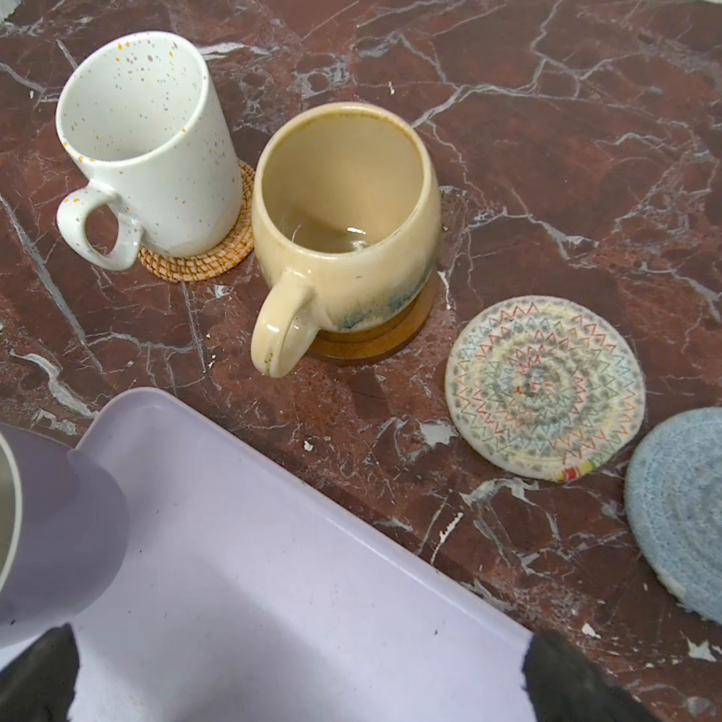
If you use the brown wooden coaster seen at (x=367, y=346) as a reference, is the tan rattan coaster seen at (x=205, y=265) on the left or the right in the photo?
Answer:
left
Does pushing the gripper 0.16 m ahead make its fingertips undershoot the brown wooden coaster seen at (x=367, y=346)?
Answer:
yes
